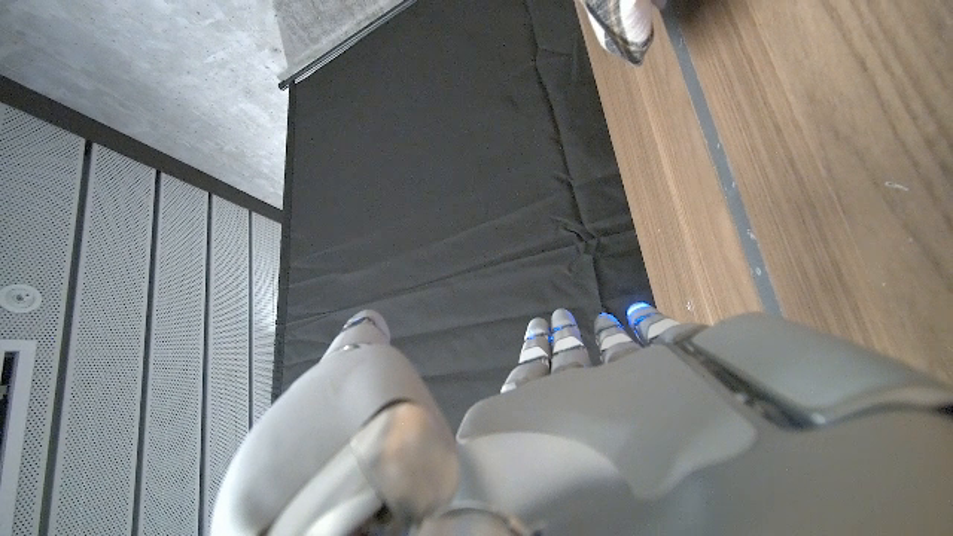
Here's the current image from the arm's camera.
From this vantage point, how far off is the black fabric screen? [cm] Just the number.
74.8
